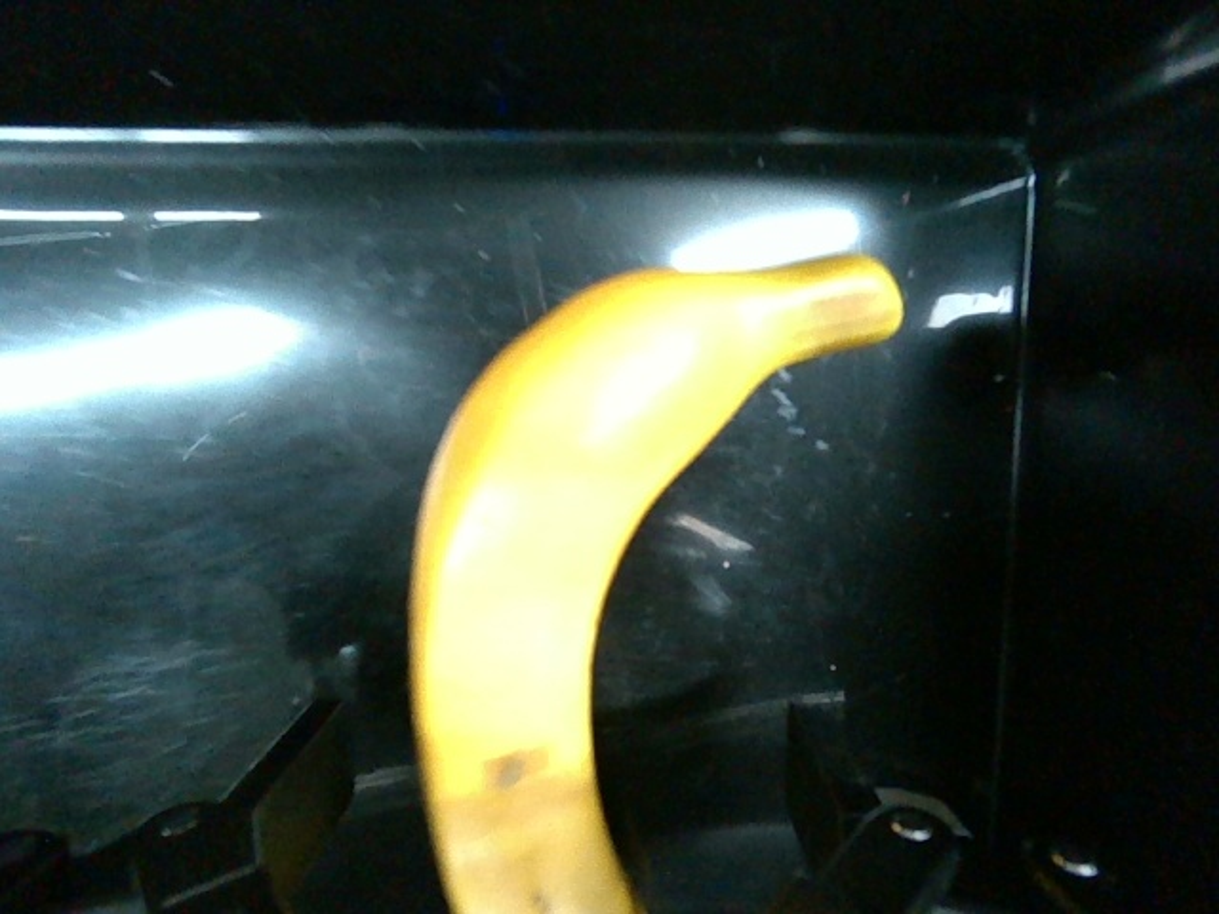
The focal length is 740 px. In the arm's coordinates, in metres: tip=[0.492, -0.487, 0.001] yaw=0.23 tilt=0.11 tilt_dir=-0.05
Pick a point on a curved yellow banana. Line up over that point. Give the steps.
Curved yellow banana: at (585, 417)
Where the gripper would land: (569, 744)
Error right in the picture: about 0.003 m
Error up in the picture: about 0.074 m
Picture right, in the arm's axes = (cos(yaw), sin(yaw)) = (cos(0.23), sin(0.23)) = (0.974, 0.228)
Picture up, in the arm's axes = (-sin(yaw), cos(yaw)) = (-0.228, 0.974)
Move = error right * picture right + error up * picture up = 0.003 * (0.974, 0.228) + 0.074 * (-0.228, 0.974) = (-0.014, 0.073) m
Goal = tip + move = (0.492, -0.487) + (-0.014, 0.073) = (0.478, -0.414) m
Distance to move = sqrt((-0.014)^2 + 0.073^2) = 0.074 m
Lined up before moving (within 0.02 m)? 0.074 >= 0.02, so no
